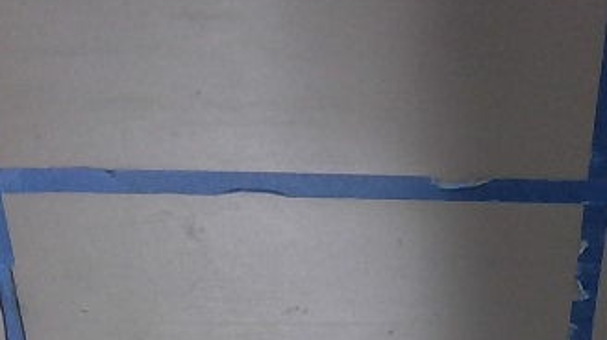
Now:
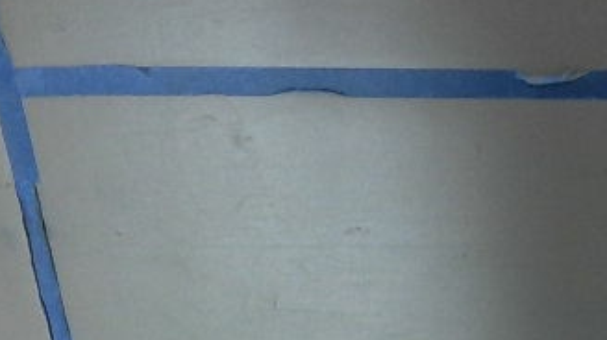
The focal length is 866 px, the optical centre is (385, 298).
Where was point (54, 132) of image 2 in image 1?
[29, 223]
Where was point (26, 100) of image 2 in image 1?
[6, 196]
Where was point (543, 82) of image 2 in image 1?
[453, 187]
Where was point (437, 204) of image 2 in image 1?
[365, 288]
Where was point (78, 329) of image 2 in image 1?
out of view
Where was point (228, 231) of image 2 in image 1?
[182, 311]
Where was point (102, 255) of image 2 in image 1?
[69, 331]
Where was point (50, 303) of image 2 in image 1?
out of view
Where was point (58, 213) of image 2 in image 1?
[30, 293]
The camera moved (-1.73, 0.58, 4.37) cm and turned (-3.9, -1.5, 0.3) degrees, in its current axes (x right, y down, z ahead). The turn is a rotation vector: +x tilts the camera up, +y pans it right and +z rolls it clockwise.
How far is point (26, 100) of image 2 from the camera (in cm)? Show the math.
Match in image 1: (6, 196)
Lens distortion: small
With the camera's turn undone = (6, 196) rotated by (3.9, 1.5, -0.3) degrees = (28, 139)
Parallax in y = 139 − 100 = 39 px
Pixels from centre = 139 − 298 = -159 px
Depth = (focal length × move down − pixels from centre × move ahead) ÷ parallax = (866 × 0.58 − (-159) × 4.37) ÷ 39 = (502.28 − (-694.83)) ÷ 39 = 1197.11 ÷ 39 = 30.7 cm
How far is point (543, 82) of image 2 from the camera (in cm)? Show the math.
Match in image 1: (453, 187)
Lens distortion: small
With the camera's turn undone = (453, 187) rotated by (3.9, 1.5, -0.3) degrees = (476, 126)
Parallax in x = 476 − 543 = -67 px
Pixels from centre = 476 − 385 = 91 px
Depth = (focal length × move right − pixels from centre × move ahead) ÷ parallax = (866 × (-1.73) − 91 × 4.37) ÷ (-67) = (-1498.18 − 397.67) ÷ (-67) = -1895.85 ÷ (-67) = 28.3 cm
